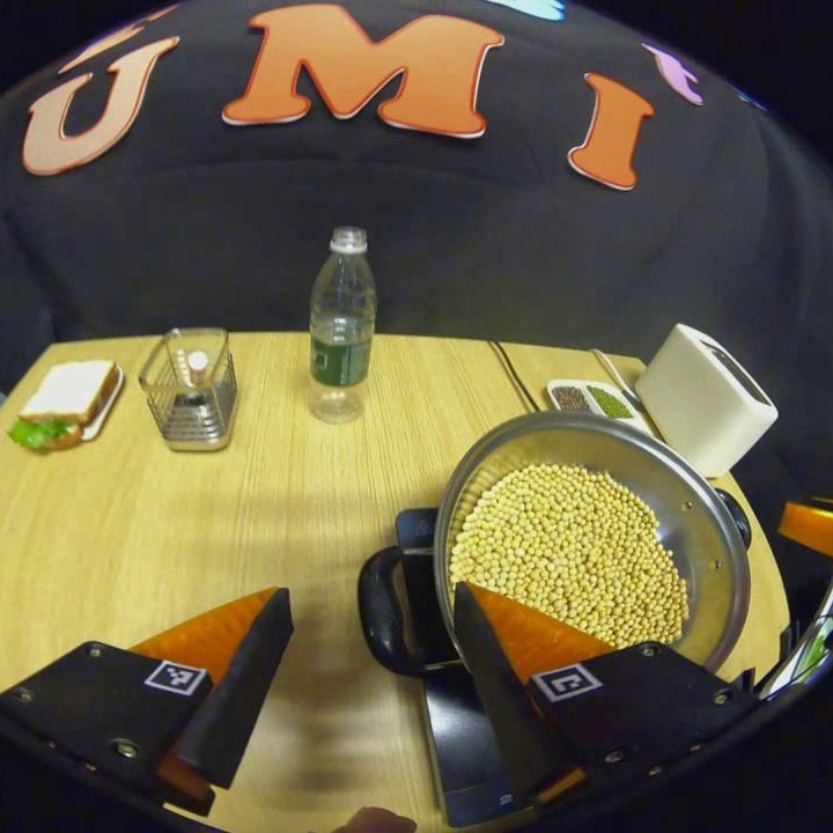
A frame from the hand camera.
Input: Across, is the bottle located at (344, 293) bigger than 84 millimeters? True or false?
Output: false
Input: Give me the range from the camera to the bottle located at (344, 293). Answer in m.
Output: around 0.299 meters
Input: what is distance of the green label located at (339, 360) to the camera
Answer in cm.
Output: around 34.4 centimeters
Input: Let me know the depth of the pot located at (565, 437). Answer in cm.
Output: around 28.2 centimeters
